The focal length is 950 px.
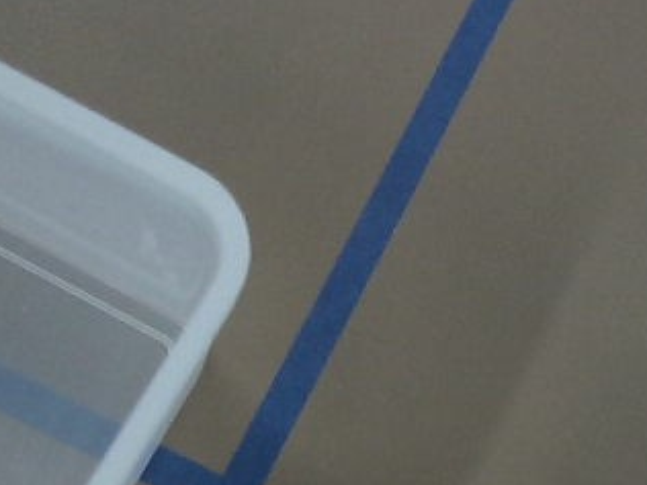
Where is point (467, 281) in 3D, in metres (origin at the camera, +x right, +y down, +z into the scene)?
(0.038, 0.010, 0.248)

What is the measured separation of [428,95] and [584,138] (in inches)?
1.75

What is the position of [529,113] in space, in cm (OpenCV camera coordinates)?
(5.6, -3.5, 26.1)

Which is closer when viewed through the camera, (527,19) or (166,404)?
(166,404)

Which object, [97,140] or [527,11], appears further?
[527,11]

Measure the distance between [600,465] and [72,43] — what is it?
175mm

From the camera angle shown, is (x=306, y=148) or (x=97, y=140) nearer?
(x=97, y=140)

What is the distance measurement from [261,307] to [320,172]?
0.039 metres

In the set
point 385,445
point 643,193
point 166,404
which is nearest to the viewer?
point 166,404

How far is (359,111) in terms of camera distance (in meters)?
0.258

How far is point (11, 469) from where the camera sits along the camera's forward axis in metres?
0.228

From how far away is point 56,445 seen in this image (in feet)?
0.755

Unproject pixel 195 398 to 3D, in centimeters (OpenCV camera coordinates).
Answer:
(-3.2, 3.9, 23.6)

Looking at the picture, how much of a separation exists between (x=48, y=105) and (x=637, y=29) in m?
0.183

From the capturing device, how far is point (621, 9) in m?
0.272

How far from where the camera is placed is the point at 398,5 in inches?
10.50

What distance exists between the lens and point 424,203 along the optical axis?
25.3cm

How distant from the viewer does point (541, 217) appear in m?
0.254

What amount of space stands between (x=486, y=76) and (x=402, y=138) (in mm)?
30

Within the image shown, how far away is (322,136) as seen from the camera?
0.838 feet

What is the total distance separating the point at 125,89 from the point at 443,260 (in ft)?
0.308

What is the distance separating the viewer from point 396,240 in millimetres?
250

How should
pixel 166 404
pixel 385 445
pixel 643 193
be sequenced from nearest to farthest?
pixel 166 404 → pixel 385 445 → pixel 643 193
